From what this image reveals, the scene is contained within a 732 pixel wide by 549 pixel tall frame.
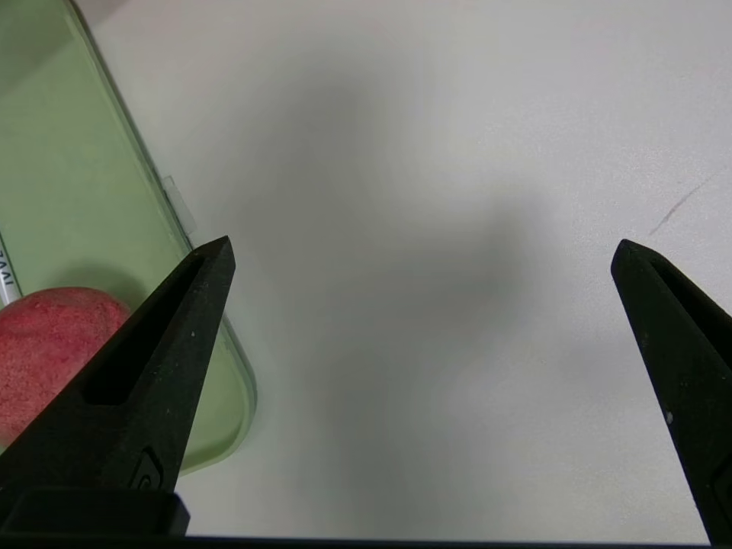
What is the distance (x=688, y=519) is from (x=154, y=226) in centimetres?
27.8

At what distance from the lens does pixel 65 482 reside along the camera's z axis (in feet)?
0.20

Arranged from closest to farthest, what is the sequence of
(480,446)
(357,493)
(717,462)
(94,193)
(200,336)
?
(717,462)
(200,336)
(480,446)
(357,493)
(94,193)

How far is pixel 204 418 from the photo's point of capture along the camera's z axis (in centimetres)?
26.0

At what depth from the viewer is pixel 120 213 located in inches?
10.26

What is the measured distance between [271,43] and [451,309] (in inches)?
5.75

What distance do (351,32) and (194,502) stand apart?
9.94 inches

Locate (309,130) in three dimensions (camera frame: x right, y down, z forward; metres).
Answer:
(-0.026, -0.066, 0.228)

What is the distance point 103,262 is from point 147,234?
0.03 meters

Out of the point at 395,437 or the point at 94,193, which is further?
the point at 94,193

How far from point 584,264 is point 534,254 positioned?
2.0 cm

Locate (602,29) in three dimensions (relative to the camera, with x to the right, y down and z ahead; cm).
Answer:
(9.2, -9.5, 18.8)

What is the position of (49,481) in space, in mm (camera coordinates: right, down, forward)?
(-39, 26, 61)

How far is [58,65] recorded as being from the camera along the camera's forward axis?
26.2cm

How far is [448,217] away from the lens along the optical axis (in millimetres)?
213

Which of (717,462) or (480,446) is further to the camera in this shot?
(480,446)

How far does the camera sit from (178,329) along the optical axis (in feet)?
0.29

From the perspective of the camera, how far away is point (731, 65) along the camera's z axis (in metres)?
0.18

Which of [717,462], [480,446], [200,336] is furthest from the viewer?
[480,446]

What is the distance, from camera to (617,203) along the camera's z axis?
7.61 inches

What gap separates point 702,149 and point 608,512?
6.03 inches

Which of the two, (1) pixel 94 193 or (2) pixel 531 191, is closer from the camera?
(2) pixel 531 191

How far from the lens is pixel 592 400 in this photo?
0.20 meters
